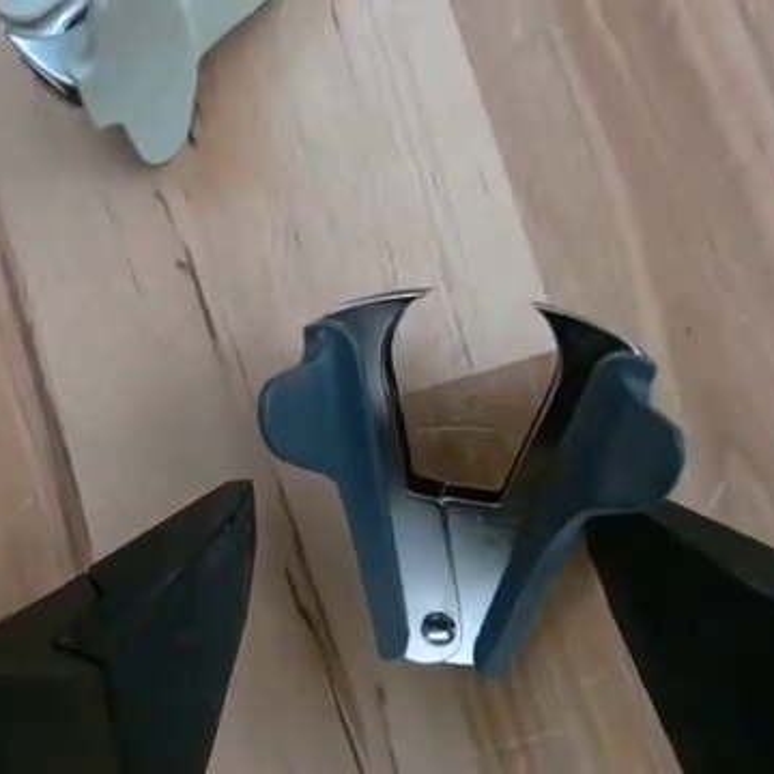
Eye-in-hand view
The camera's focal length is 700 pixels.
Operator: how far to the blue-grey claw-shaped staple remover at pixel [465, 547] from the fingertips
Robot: 1.1 cm
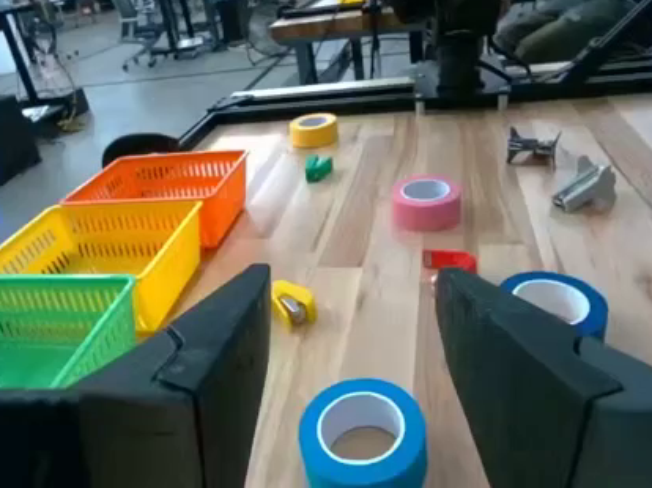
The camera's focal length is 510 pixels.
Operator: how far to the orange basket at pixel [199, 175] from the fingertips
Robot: 44.9 cm
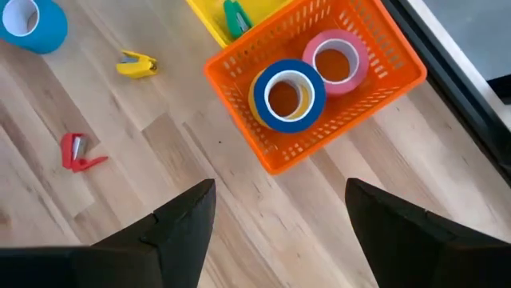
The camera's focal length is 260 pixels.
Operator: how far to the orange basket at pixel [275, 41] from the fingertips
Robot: 18.0 cm
